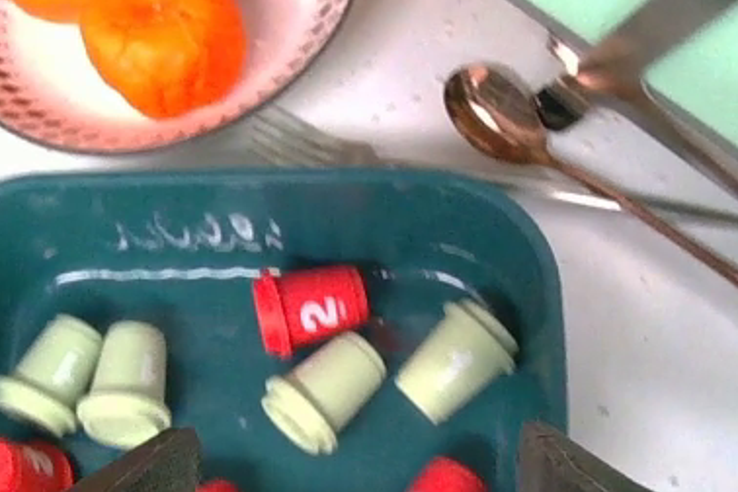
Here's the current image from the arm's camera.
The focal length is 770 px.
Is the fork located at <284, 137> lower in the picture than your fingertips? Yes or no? No
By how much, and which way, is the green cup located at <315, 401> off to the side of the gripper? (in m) Left 0.010 meters
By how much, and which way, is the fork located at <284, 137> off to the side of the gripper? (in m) Left 0.029 meters
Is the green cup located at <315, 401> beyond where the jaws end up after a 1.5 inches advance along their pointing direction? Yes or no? Yes
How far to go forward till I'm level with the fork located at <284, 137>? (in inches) 9.0 inches
